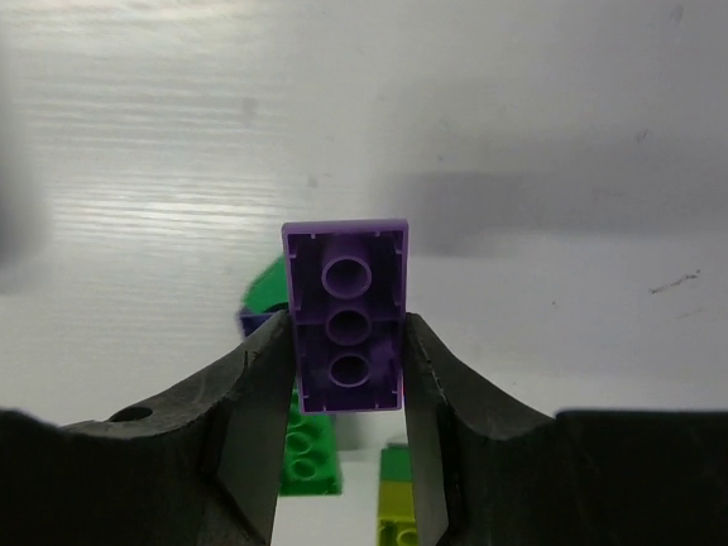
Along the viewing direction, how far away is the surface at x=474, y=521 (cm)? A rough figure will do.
Roughly 6 centimeters.
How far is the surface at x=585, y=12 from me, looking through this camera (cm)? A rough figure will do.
Roughly 16 centimeters.
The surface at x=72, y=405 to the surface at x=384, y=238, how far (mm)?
roughly 208 millimeters
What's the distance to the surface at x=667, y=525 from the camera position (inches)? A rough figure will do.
Close to 1 inch.
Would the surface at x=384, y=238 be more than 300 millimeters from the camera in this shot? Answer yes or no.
No.
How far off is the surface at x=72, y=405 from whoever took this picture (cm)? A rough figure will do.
It's about 25 centimeters away.
